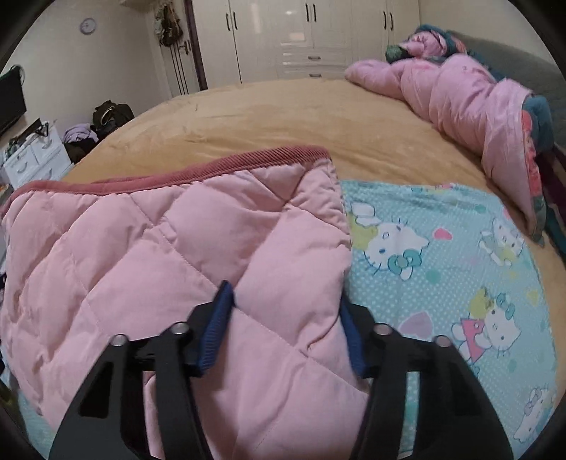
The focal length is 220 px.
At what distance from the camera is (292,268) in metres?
0.123

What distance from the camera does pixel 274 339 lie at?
99 mm

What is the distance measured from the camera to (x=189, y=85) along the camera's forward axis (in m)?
2.168

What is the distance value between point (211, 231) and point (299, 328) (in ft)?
0.296

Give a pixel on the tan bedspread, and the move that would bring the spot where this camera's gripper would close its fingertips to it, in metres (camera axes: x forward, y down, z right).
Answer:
(283,117), offset (0.428, -0.365, 0.005)

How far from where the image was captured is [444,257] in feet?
0.664

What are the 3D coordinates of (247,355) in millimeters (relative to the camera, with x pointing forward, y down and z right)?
(91, 58, -16)

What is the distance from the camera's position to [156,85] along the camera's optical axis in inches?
86.84

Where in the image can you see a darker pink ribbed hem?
[198,170]

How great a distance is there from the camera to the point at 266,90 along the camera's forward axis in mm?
910

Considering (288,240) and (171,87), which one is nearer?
(288,240)

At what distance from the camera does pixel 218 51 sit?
1.621 metres

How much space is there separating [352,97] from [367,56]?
1608 mm

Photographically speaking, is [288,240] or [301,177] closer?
[288,240]

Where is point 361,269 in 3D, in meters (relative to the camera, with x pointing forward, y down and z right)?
(0.208, 0.037, 0.081)

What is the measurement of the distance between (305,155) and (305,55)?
229.0 cm

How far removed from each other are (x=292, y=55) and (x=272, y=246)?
2370 millimetres

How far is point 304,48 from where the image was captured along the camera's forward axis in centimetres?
159.4

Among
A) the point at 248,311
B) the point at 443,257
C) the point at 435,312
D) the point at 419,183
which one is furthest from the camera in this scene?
the point at 419,183
